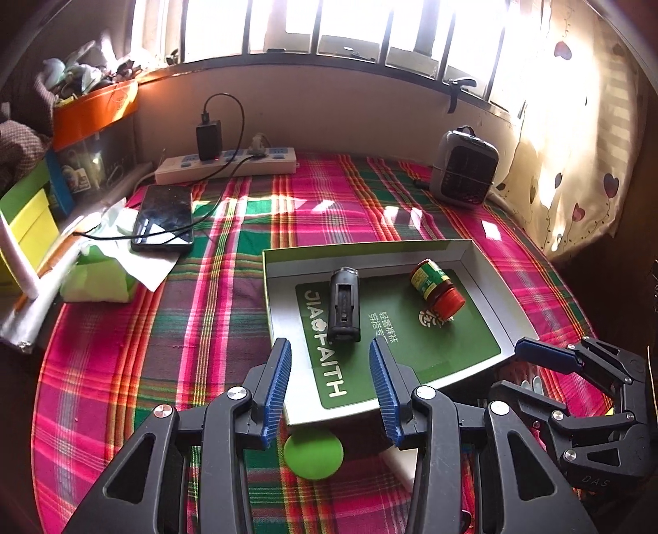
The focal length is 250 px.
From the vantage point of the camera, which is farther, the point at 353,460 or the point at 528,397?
the point at 353,460

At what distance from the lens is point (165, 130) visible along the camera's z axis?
0.403m

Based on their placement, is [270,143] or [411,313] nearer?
[411,313]

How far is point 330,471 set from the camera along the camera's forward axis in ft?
0.366

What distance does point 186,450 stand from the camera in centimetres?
6.2

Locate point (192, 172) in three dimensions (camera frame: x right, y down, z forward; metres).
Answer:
(-0.228, -0.180, 0.356)

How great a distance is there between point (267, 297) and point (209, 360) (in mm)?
71

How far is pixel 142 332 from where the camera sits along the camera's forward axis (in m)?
0.180

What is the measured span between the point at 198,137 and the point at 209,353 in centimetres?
35.8

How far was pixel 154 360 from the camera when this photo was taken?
166 mm

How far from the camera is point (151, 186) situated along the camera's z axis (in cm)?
29.2

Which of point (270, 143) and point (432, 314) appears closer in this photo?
point (432, 314)

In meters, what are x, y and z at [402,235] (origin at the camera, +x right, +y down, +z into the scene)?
(0.098, -0.057, 0.319)

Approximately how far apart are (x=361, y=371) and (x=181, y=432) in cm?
14.6

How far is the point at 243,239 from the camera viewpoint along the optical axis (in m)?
0.269

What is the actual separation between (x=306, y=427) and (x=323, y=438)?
0.47 inches

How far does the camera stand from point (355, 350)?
0.198 meters
